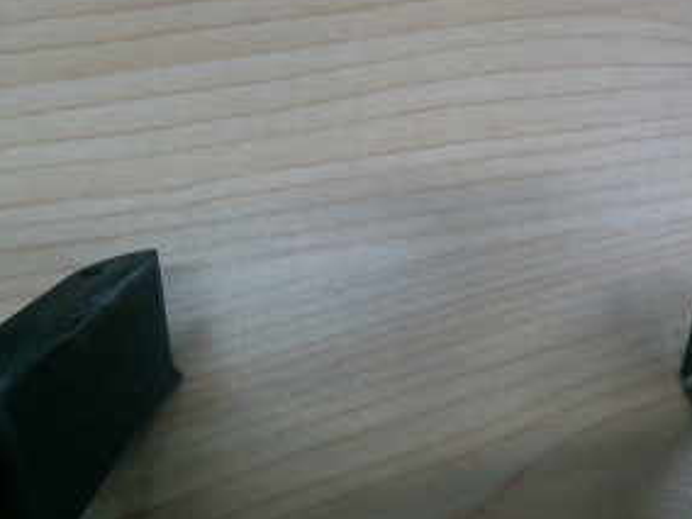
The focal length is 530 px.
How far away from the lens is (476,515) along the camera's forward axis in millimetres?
89

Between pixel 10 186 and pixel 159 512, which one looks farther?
pixel 10 186

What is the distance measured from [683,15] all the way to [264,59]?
107 millimetres

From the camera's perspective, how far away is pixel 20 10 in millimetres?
140

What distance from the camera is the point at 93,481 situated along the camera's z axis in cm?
7.0

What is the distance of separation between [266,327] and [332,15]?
0.082 m

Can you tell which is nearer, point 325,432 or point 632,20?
point 325,432

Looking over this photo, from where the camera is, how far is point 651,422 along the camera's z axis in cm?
9.3

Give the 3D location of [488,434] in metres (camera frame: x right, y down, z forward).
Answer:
(0.026, 0.032, 0.094)

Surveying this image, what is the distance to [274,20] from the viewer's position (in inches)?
5.30

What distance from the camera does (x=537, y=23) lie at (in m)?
0.130

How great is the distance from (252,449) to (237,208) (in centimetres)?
4.9

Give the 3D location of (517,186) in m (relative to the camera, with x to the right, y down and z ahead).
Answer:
(0.037, -0.016, 0.112)

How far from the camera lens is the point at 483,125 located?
119 millimetres

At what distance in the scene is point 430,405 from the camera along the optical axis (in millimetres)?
96

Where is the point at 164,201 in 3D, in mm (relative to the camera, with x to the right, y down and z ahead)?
(-39, -13, 116)

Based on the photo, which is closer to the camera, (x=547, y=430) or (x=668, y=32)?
(x=547, y=430)

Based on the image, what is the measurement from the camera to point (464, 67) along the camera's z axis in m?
0.126

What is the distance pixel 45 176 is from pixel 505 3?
0.118 meters
